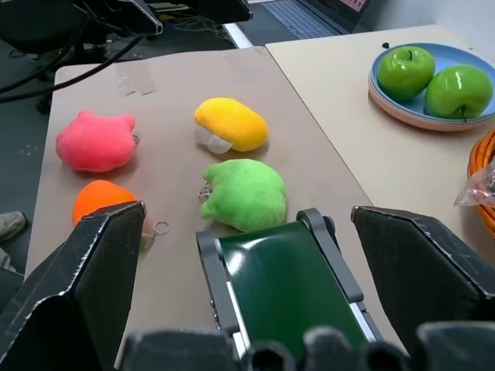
Suppose something hits the green plush on the side next to the toy. Does the green plush move left or right in the image? -> right
Suppose the green plush is to be moved into the toy's column of the photo. Is the needed shift toward the right? -> no
Calling sorted(objects, key=lambda o: o.y) on pixel coordinates with y pointing down, which is last, the green plush or the toy? -> the green plush
